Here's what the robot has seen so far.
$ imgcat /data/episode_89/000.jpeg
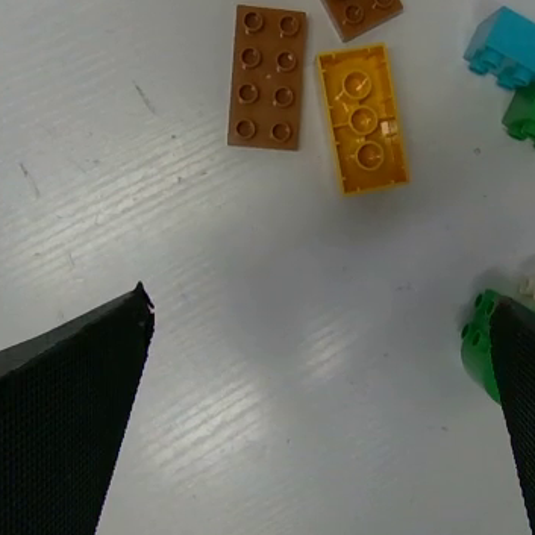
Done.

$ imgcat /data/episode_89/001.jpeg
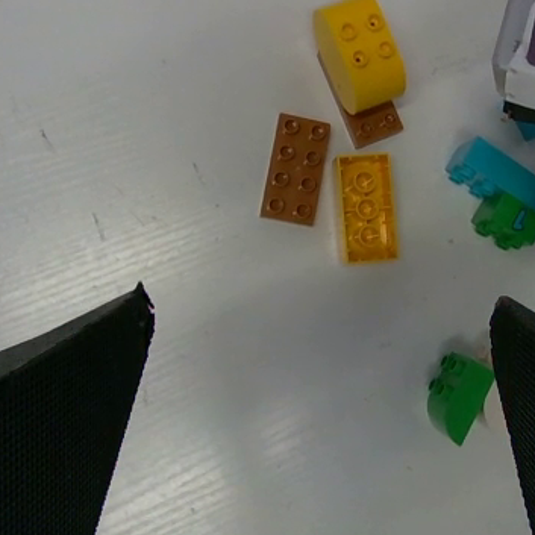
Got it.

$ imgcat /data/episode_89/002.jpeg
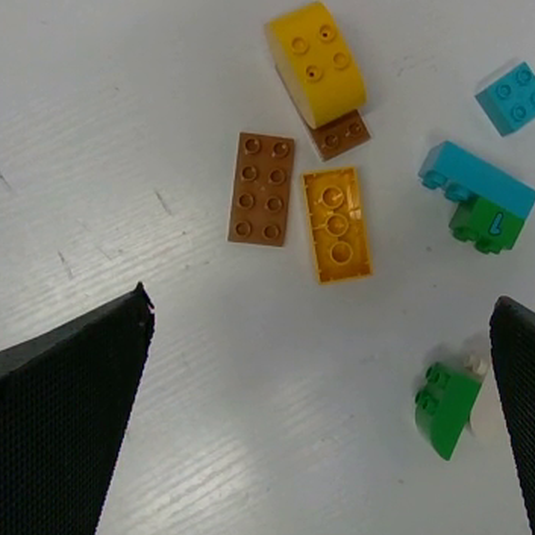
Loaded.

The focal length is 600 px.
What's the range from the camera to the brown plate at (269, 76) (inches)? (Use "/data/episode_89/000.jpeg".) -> 10.6
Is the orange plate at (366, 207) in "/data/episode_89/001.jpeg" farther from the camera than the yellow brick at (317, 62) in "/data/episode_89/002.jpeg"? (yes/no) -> yes
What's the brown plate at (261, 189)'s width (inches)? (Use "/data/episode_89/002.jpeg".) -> 1.3
